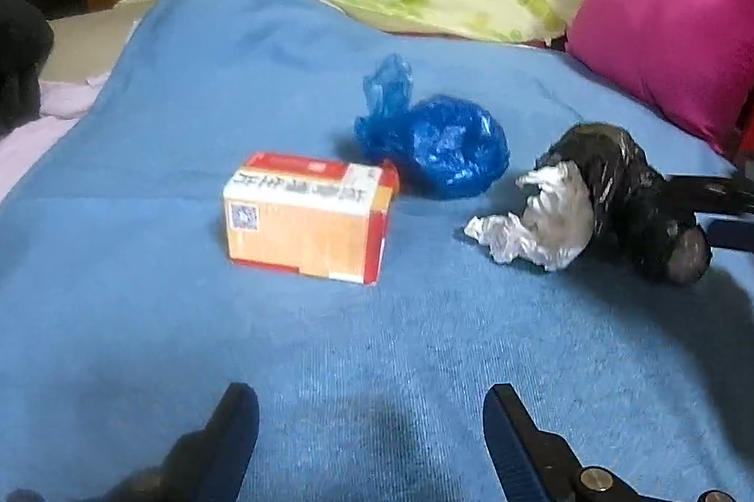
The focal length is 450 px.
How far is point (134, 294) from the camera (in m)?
0.216
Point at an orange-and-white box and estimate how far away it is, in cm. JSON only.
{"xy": [307, 218], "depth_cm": 21.1}
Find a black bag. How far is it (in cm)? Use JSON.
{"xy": [632, 199], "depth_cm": 21.8}
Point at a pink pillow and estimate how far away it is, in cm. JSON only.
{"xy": [683, 23], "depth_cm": 39.5}
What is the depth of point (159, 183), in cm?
29.1
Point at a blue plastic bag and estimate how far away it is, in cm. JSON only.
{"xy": [442, 140], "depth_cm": 26.1}
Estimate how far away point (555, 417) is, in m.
0.176
